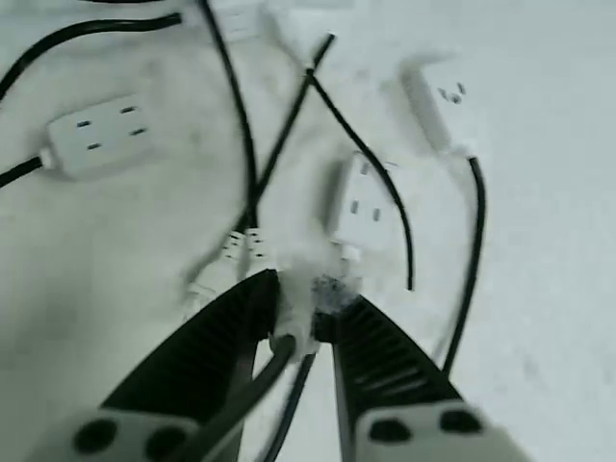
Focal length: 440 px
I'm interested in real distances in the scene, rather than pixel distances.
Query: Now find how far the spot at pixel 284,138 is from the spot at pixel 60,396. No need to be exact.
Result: 17 cm or so.
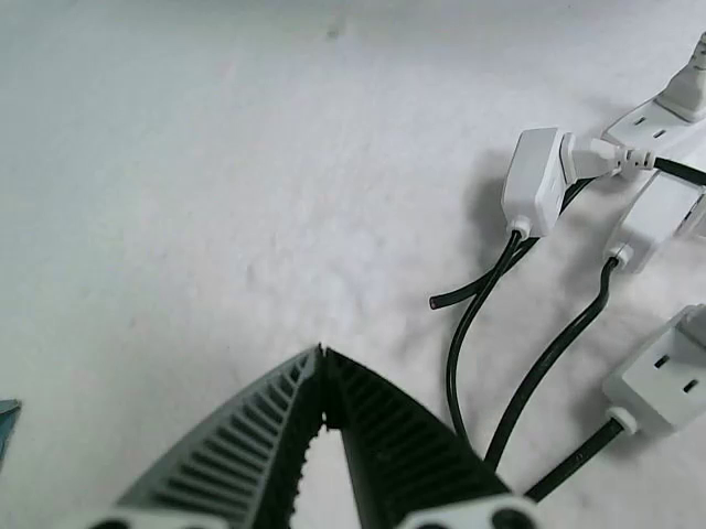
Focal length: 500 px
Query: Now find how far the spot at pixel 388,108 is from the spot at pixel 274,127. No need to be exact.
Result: 6 cm or so.
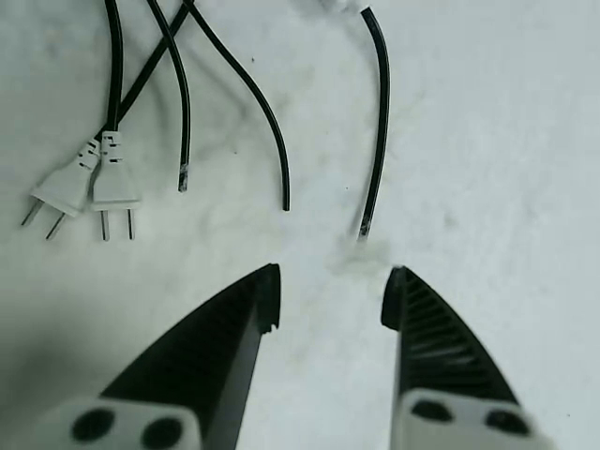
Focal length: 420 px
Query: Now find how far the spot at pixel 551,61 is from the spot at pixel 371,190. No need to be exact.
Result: 13 cm or so.
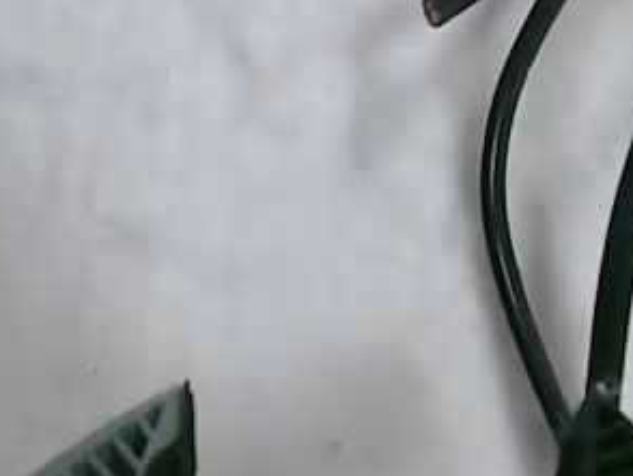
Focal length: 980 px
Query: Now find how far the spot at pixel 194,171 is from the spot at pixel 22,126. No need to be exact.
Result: 4 cm or so.
